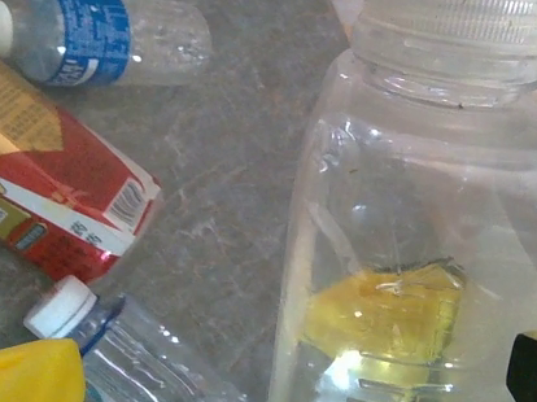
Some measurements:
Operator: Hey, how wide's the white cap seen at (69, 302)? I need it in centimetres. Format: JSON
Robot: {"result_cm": 2.1}
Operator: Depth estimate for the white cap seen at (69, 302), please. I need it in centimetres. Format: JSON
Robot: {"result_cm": 24.9}
